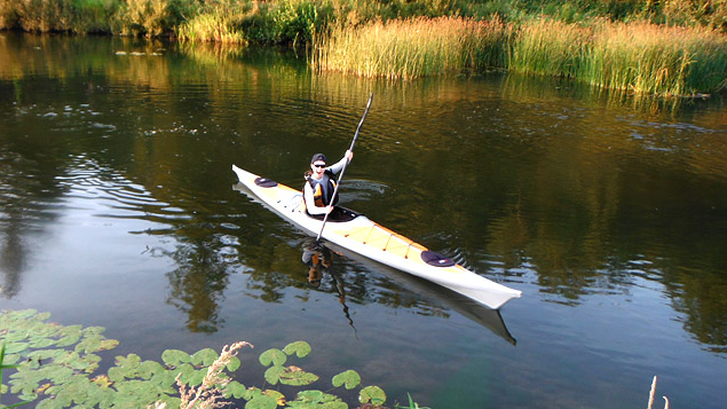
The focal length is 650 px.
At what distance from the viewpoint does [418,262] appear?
5628mm

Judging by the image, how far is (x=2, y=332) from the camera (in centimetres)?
446

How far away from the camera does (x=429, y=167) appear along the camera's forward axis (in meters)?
9.02

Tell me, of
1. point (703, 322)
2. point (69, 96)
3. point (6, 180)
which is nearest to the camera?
point (703, 322)

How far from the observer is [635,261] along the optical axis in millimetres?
6263

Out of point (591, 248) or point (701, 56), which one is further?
point (701, 56)

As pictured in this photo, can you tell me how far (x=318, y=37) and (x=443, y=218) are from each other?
15.7 metres

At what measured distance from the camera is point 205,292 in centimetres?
535

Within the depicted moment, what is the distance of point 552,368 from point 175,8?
22354 mm

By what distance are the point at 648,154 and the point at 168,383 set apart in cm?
854

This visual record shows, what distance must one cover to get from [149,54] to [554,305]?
17.2 metres

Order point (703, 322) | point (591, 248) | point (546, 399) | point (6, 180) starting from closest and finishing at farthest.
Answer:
1. point (546, 399)
2. point (703, 322)
3. point (591, 248)
4. point (6, 180)

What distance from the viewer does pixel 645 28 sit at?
15207mm

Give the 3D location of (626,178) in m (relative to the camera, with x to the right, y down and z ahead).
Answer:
(3.59, -0.36, 8.85)

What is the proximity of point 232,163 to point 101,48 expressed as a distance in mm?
13940

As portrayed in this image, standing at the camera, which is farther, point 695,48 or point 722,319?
point 695,48

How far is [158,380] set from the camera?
3.92 meters

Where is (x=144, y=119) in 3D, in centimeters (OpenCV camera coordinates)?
(-374, -145, 1111)

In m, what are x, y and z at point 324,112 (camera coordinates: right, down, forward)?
(-0.72, -1.70, 12.05)

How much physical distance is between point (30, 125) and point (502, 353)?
883 cm

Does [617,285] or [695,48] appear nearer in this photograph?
[617,285]

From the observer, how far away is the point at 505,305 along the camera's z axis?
17.9 feet

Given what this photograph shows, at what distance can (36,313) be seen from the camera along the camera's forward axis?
190 inches
